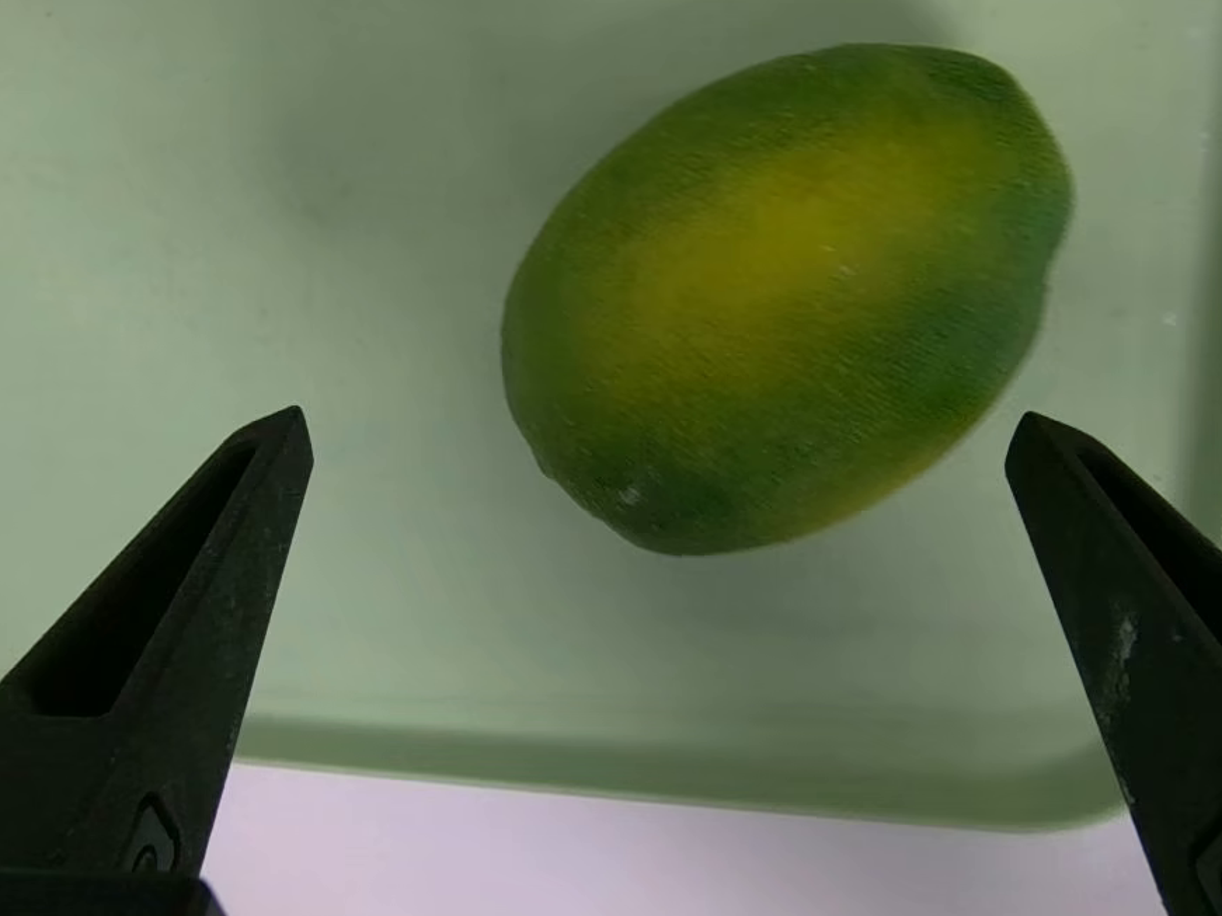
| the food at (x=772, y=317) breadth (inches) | 3.1 |
